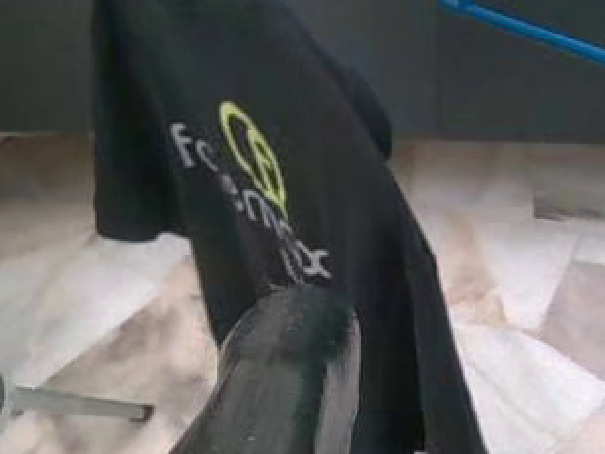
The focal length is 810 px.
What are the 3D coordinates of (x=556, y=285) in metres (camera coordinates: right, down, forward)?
(0.412, 0.094, 1.247)

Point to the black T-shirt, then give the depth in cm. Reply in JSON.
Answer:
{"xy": [276, 231], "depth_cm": 48.8}

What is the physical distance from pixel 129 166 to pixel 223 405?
23.71 inches

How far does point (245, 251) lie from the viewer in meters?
0.579

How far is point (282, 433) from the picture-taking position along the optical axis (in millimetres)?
67

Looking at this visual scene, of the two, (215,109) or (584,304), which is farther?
(584,304)

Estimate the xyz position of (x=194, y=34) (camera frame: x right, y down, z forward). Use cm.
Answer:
(-5.6, -10.3, 44.1)

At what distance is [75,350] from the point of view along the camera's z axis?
1290 mm

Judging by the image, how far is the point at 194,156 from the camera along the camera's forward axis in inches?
22.25

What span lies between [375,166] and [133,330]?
3.327 ft

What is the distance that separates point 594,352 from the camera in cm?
112.1

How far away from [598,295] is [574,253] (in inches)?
4.22

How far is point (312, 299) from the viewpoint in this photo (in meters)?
0.093

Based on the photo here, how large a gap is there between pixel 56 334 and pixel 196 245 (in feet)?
2.490

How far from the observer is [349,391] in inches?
3.65

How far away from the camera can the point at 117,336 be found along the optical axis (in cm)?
130.0
